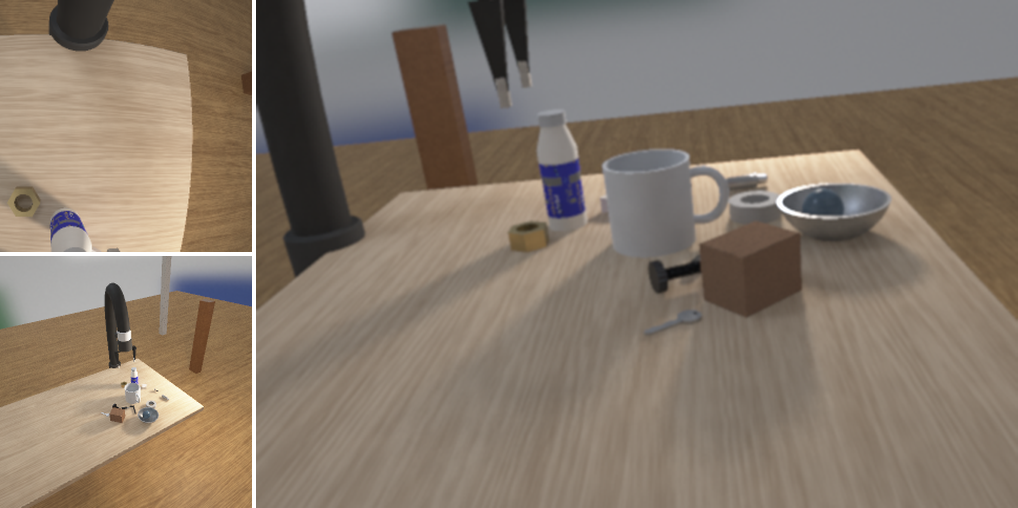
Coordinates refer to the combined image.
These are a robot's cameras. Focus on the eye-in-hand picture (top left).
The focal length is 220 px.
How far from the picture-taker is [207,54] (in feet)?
4.471

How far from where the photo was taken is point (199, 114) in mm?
1272

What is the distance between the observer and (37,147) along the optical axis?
0.908ft

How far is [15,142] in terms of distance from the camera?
0.267 metres

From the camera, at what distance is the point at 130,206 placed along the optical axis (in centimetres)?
31.5

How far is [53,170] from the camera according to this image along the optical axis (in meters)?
0.281
